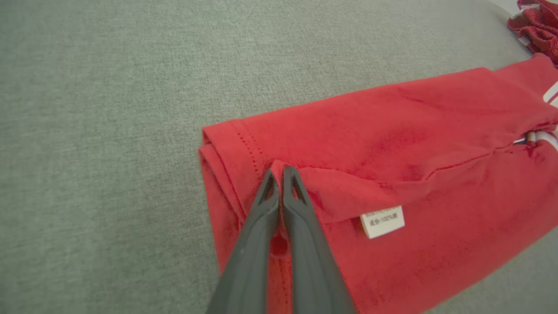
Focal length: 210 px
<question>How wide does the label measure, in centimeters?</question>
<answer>Around 1.2 cm.</answer>
